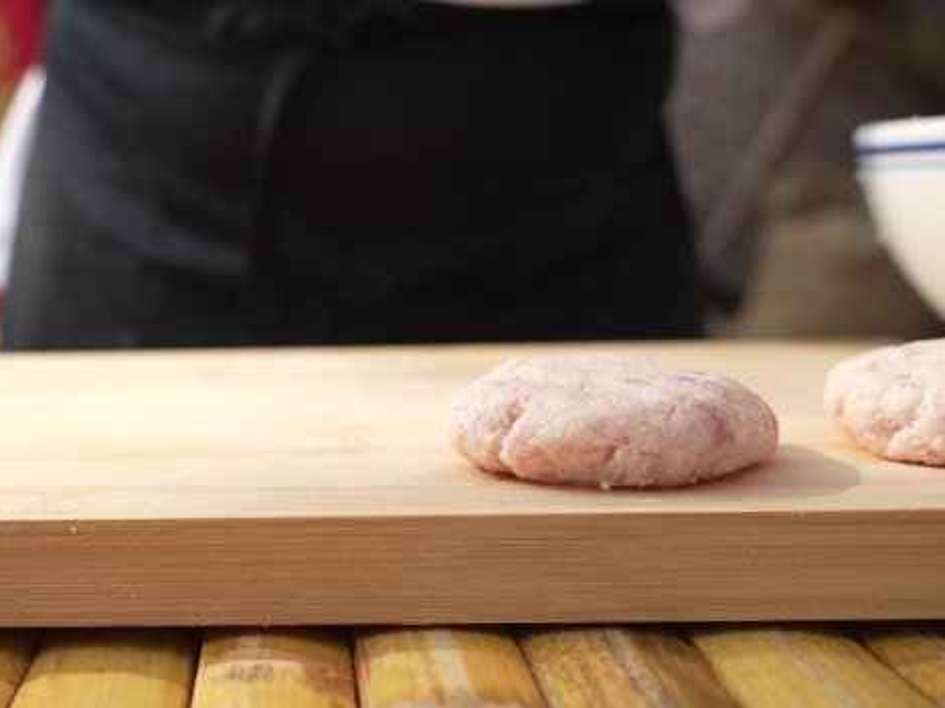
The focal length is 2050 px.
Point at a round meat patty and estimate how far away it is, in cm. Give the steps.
Position in the image: (612, 423)
Edge pixels: (454, 415), (774, 427)
Size in pixels = √((774 − 454)² + (427 − 415)²) = 320 px
True size ≈ 8.8 cm
Distance = focal length × true size / size in pixels = 2050 × 8.8 / 320 = 56.4 cm
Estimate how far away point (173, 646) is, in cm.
55.5
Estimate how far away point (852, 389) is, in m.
0.590
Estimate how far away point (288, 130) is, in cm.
77.8
